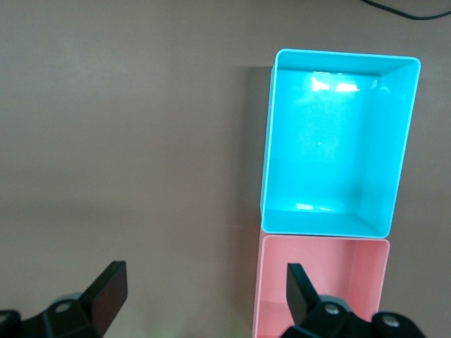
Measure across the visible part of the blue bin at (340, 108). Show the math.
Real size ≈ 32.2 cm
Edge pixels: (332, 235), (347, 52)
Size in the image = sqrt((347 - 332)^2 + (235 - 52)^2) = 184 px
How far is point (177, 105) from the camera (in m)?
0.554
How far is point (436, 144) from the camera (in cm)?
57.1
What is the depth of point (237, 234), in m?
0.608
